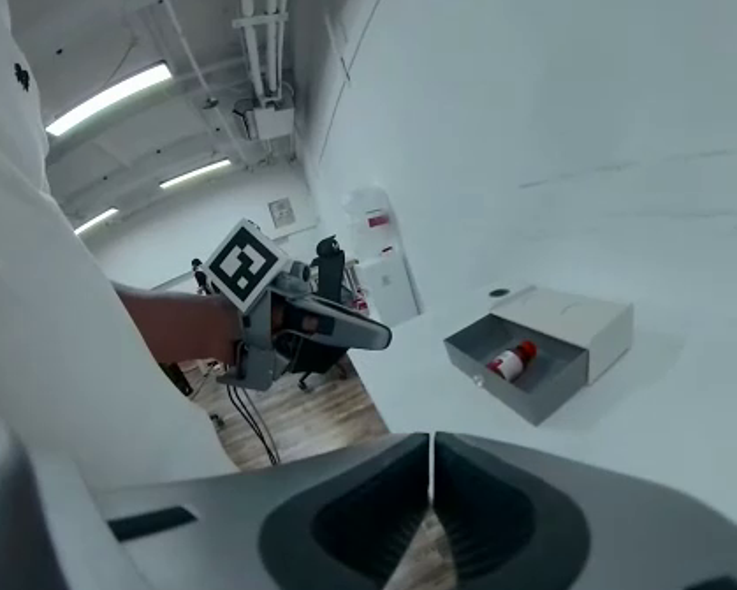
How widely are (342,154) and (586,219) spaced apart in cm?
194.8

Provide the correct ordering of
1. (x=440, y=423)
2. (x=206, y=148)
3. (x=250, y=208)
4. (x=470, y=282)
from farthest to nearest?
(x=250, y=208)
(x=206, y=148)
(x=470, y=282)
(x=440, y=423)

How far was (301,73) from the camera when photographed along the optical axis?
7.688ft

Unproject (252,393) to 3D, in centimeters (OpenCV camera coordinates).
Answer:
(-97.4, 78.9, 211.0)

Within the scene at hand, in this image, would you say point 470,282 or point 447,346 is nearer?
point 447,346

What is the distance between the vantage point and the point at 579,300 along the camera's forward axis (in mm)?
351

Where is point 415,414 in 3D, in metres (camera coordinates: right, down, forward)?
(0.064, 0.174, 0.362)

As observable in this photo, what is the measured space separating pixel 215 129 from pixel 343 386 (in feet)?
12.293

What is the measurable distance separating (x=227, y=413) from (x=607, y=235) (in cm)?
244.2

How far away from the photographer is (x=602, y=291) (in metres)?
0.455

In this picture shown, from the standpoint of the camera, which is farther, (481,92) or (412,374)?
(481,92)

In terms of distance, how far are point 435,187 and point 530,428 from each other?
3.079 ft

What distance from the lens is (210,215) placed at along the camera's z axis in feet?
13.651

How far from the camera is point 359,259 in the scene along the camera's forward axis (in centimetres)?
155.0

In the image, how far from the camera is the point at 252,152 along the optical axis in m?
3.846

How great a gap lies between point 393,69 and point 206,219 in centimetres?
423.0

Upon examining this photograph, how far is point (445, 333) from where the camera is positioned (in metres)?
0.574

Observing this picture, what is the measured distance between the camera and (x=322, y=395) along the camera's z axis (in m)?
1.758

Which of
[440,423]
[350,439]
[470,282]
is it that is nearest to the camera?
[440,423]

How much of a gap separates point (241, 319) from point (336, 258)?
1.749m

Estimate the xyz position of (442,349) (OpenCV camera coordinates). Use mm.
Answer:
(146, 111, 514)

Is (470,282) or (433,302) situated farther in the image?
(433,302)

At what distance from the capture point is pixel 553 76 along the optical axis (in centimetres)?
38.0
